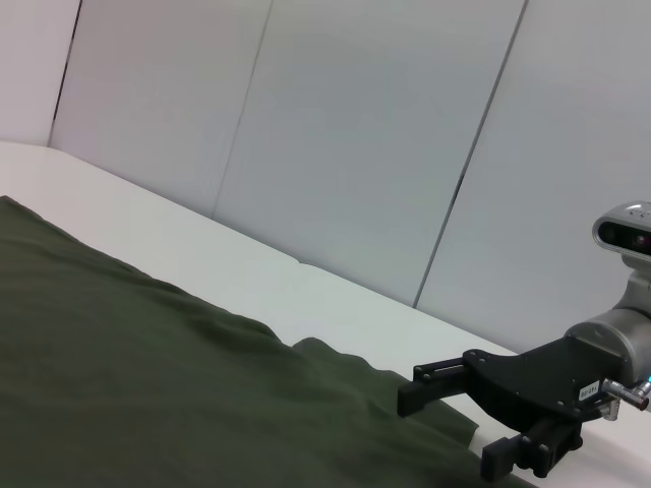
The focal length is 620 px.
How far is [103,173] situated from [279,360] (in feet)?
2.305

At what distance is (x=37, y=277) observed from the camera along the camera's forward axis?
1.837 feet

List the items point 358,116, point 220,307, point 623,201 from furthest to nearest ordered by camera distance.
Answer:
1. point 358,116
2. point 623,201
3. point 220,307

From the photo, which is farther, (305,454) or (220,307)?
(220,307)

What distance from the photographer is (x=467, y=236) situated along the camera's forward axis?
0.863 m

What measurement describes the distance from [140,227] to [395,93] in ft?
1.331

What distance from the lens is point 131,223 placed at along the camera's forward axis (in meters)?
0.850

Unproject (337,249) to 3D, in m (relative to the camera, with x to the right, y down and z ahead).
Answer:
(0.028, 0.002, 0.948)

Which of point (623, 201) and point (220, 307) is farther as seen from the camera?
point (623, 201)

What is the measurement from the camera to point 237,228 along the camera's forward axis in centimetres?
102.4

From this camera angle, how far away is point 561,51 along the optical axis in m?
0.801

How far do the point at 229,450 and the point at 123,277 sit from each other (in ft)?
0.975

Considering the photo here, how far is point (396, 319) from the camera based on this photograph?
0.799 m

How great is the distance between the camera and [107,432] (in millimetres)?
364

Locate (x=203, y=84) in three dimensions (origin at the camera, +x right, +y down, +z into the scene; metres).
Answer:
(-0.191, -0.272, 1.032)

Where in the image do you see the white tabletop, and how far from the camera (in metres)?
(254, 276), 0.791 metres

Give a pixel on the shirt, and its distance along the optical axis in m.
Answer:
(154, 385), 0.435 m

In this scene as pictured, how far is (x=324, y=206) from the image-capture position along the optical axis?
0.953 metres

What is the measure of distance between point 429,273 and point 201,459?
1.881 ft
